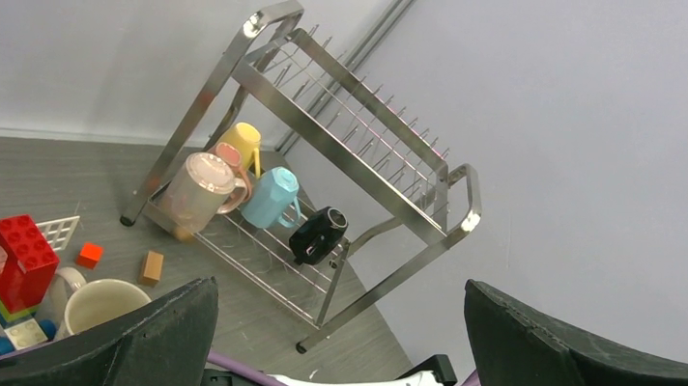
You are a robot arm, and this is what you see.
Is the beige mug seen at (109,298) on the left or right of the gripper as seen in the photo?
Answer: That's left.
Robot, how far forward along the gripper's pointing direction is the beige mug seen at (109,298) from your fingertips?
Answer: Still 177 mm.
